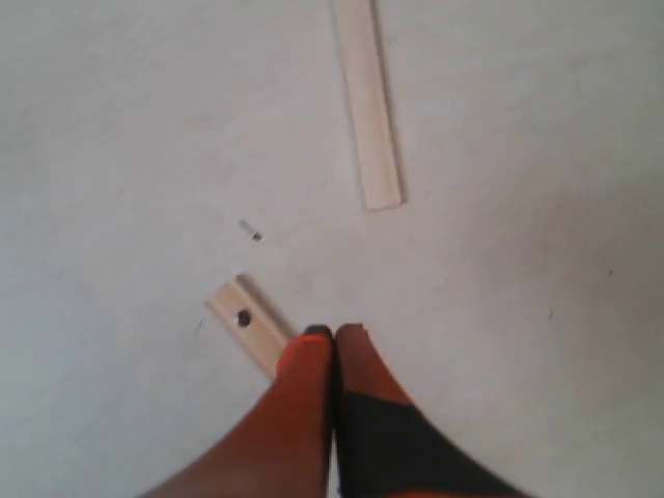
please estimate depth for pixel (603, 330)
Measure in centimeters. Leave out the unit.
=> 26.6
How far is pixel (410, 61) from where the picture was taken? Measure in centimeters. Leave out the unit.
=> 26.5
Let me know the depth of pixel (85, 301). Measure in centimeters. Leave out the unit.
=> 23.6
